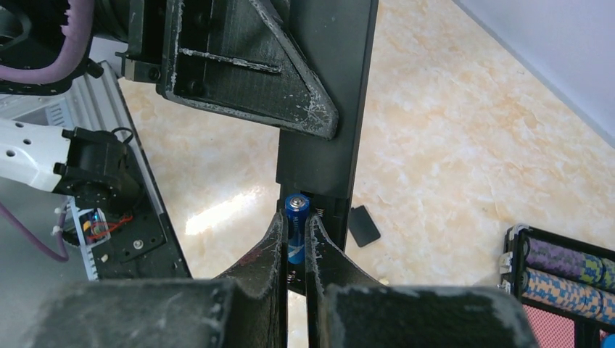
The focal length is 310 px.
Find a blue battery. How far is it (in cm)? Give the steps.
Pixel: (297, 202)
Edges: (297, 193), (297, 264)
Span in the image = 264 - 193 = 71 px
Real span ≈ 3.2 cm
Distance from the camera = focal length × real span / span in the image = 310 × 3.2 / 71 = 14.0 cm
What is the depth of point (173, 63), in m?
0.14
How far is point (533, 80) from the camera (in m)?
0.59
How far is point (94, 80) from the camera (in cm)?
60.2
